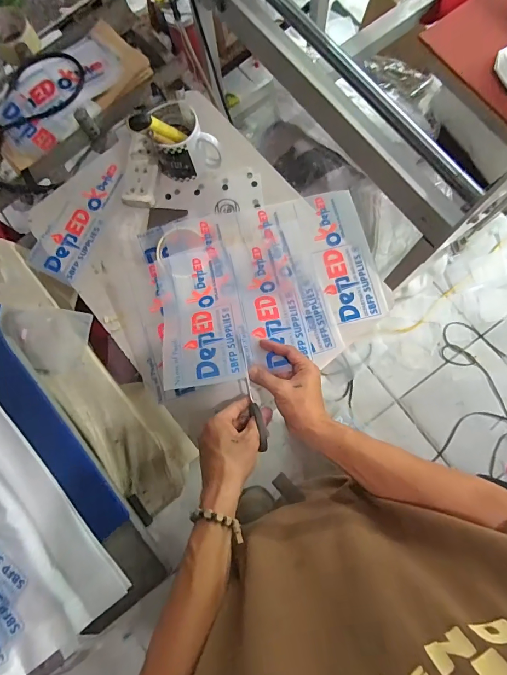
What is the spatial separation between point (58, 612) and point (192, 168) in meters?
0.646

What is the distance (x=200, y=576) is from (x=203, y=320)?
13.15 inches

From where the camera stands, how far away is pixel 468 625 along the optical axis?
232 mm

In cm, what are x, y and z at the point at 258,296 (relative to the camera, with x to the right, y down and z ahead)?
(0.7, -6.6, 58.4)

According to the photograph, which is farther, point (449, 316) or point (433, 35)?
point (449, 316)

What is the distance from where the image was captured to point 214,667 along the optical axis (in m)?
0.304

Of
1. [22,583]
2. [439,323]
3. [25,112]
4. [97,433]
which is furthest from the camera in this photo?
[439,323]

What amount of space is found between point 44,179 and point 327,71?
23.13 inches

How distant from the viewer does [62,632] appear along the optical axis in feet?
1.385

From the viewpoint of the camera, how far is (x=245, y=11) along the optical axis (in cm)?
77.0

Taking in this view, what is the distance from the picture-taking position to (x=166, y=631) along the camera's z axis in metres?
0.344

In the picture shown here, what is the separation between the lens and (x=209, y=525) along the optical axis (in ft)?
1.285

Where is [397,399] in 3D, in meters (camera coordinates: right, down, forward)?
(0.510, 0.220, 1.299)

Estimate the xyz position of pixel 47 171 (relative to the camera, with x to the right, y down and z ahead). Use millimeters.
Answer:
(-379, -306, 677)

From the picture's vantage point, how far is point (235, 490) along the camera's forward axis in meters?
0.415

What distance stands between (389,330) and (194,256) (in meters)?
0.920

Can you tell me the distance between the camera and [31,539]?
44.2cm

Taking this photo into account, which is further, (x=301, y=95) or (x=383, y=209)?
(x=383, y=209)

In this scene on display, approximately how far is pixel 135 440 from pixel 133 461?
3.3 centimetres

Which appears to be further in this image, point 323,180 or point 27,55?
point 323,180

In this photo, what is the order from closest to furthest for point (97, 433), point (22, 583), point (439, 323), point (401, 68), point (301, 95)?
1. point (22, 583)
2. point (97, 433)
3. point (301, 95)
4. point (401, 68)
5. point (439, 323)

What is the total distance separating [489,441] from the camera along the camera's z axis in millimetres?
1244

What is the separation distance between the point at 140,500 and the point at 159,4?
1.244 m
